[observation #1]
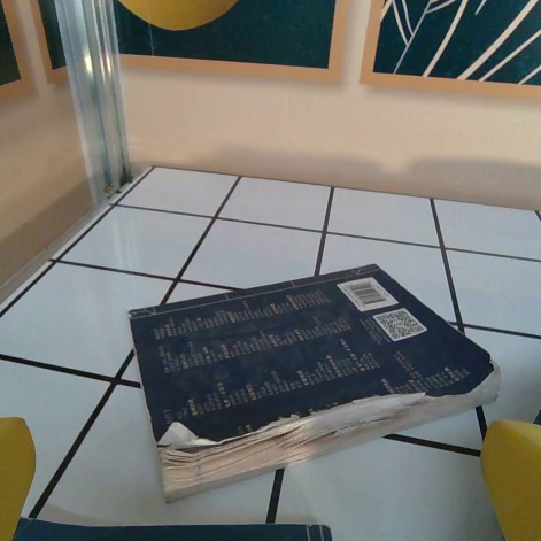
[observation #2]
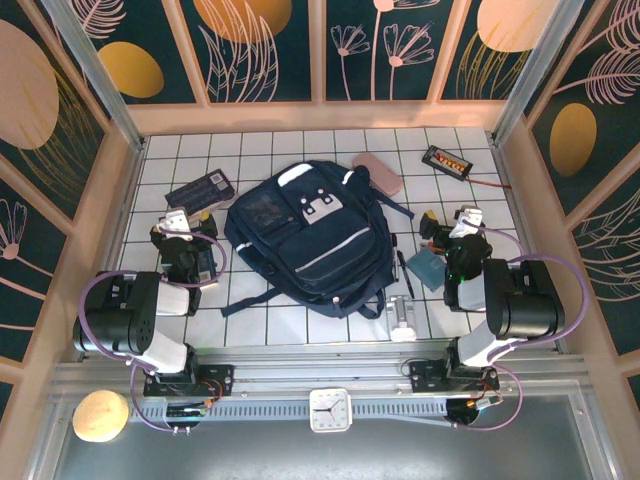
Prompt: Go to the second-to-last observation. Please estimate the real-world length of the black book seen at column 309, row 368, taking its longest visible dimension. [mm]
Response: about 186 mm

